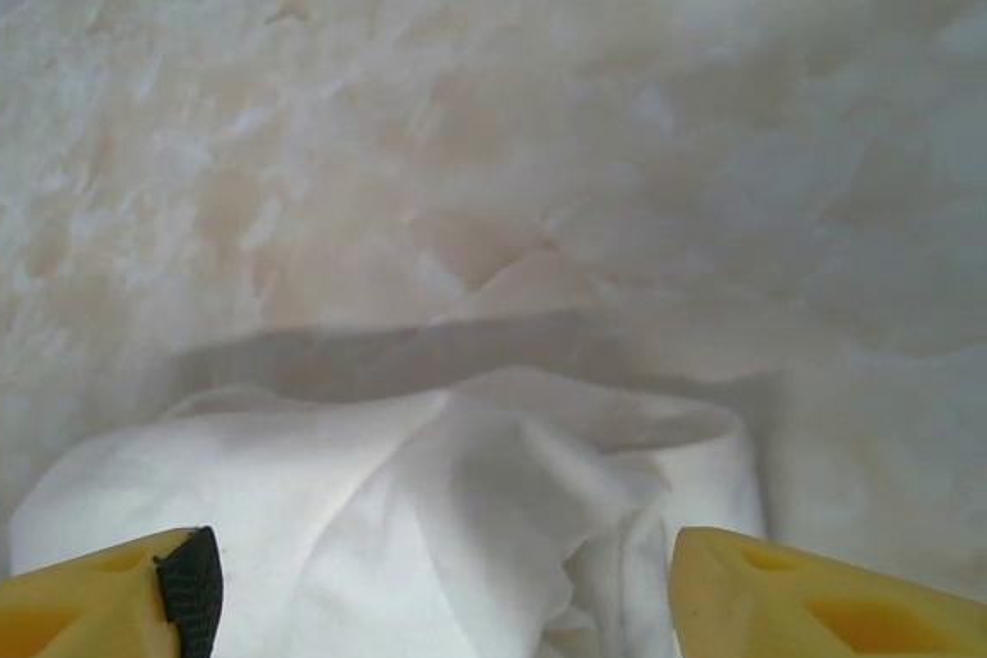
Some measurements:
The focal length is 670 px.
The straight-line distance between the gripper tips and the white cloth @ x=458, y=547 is 6 centimetres.
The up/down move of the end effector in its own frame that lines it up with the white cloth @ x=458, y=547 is 4 centimetres down.
